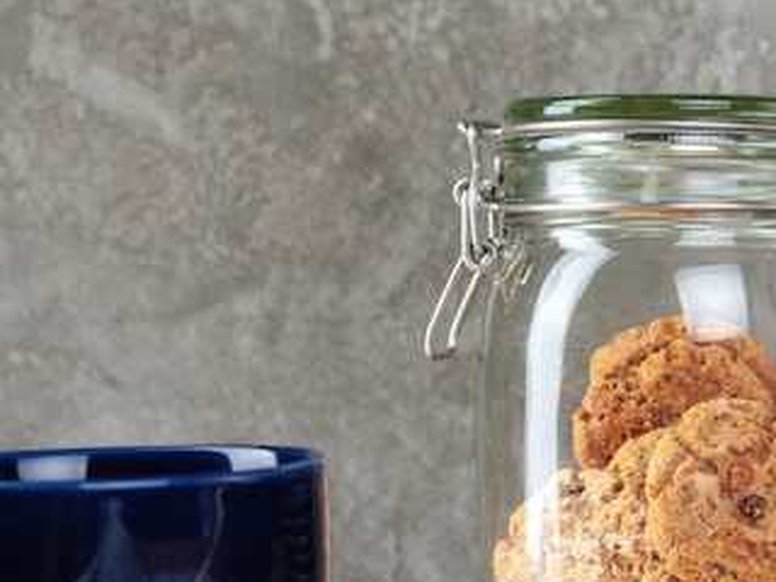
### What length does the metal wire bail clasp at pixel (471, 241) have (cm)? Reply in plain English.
The object referred to as the metal wire bail clasp at pixel (471, 241) is roughly 7.7cm long.

